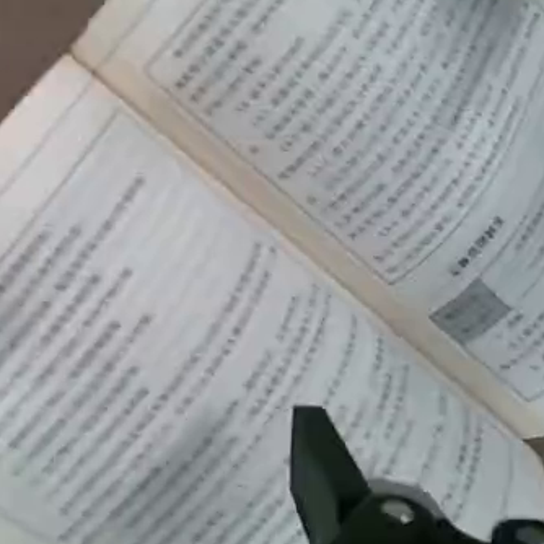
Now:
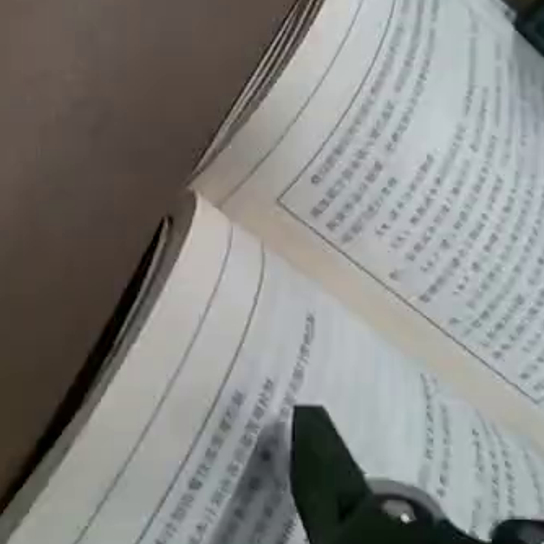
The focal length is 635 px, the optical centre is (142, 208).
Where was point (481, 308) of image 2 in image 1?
[339, 191]
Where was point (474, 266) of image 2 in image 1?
[336, 151]
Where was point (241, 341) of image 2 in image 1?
[58, 190]
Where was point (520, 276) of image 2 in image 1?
[384, 165]
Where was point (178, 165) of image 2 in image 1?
[69, 28]
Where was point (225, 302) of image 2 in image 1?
[50, 156]
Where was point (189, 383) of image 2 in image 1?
[1, 218]
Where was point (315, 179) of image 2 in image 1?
[178, 53]
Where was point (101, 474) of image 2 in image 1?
out of view
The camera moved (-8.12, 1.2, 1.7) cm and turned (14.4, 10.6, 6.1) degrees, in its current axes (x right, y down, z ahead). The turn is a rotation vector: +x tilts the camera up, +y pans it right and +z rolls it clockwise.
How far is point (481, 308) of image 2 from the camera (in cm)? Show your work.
Match in image 1: (339, 191)
Lens distortion: small
Without the rotation = (339, 191) rotated by (-14.4, -10.6, -6.1) degrees = (224, 336)
Disparity in x = 224 - 481 = -257 px
Pixels from centre = 224 - 142 = 82 px
Depth = (focal length * move right - pixels from centre * move ahead) / disparity = (635 * (-8.12) - 82 * 1.7) / (-257) = (-5156.2 - 139.4) / (-257) = -5295.6 / (-257) = 20.6 cm
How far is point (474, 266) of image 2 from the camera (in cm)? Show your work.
Match in image 1: (336, 151)
Lens distortion: small
Without the rotation = (336, 151) rotated by (-14.4, -10.6, -6.1) degrees = (215, 297)
Disparity in x = 215 - 474 = -259 px
Pixels from centre = 215 - 142 = 73 px
Depth = (focal length * move right - pixels from centre * move ahead) / disparity = (635 * (-8.12) - 73 * 1.7) / (-259) = (-5156.2 - 124.1) / (-259) = -5280.3 / (-259) = 20.4 cm
